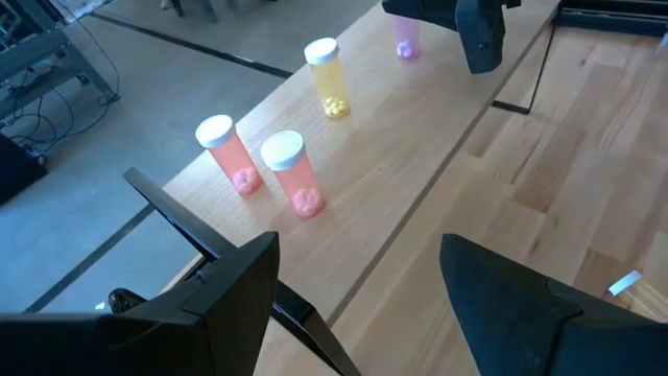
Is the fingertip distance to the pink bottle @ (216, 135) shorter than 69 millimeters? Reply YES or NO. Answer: NO.
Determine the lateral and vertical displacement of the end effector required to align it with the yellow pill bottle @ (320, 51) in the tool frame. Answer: 23 millimeters to the left, then 68 millimeters up.
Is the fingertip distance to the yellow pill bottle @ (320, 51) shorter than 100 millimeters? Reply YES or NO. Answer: NO.
